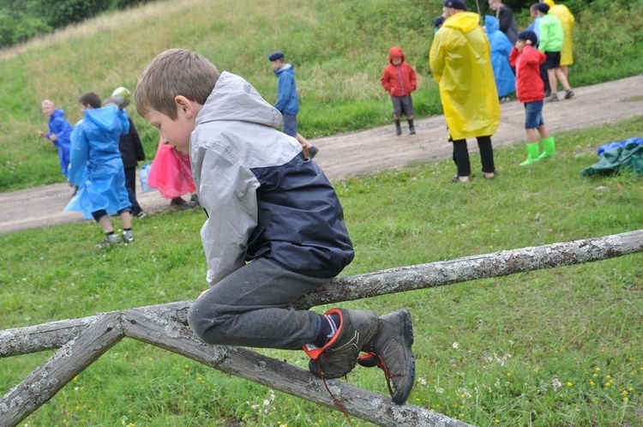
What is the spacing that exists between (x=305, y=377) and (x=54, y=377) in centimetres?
102

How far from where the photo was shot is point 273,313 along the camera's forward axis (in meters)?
2.66

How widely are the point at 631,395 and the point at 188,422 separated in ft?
8.74

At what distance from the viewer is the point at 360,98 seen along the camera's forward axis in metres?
16.0

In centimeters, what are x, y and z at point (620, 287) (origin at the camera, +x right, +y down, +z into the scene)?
(223, 55, 526)

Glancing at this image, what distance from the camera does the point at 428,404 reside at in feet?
13.9

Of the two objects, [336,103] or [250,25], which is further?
[250,25]

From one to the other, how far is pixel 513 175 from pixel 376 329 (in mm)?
6220

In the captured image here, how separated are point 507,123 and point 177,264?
7.33 meters

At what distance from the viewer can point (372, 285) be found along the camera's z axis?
9.30ft

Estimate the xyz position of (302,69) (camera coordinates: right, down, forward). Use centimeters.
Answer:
(-49, -366, 1800)

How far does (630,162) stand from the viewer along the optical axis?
25.5ft

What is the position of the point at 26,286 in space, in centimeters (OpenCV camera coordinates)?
(-317, 79, 759)

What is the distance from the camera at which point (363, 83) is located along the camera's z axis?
1645 cm

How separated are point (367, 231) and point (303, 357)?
8.05 feet

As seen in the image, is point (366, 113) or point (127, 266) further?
point (366, 113)

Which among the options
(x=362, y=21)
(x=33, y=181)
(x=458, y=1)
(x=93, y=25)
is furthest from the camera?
(x=93, y=25)

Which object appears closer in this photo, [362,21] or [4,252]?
[4,252]

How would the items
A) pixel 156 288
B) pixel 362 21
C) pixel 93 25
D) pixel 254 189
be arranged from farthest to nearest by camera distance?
pixel 93 25 → pixel 362 21 → pixel 156 288 → pixel 254 189

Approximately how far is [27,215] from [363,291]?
33.5 feet

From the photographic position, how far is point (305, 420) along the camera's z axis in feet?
14.0

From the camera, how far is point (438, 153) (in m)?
11.2

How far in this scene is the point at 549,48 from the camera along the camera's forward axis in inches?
546
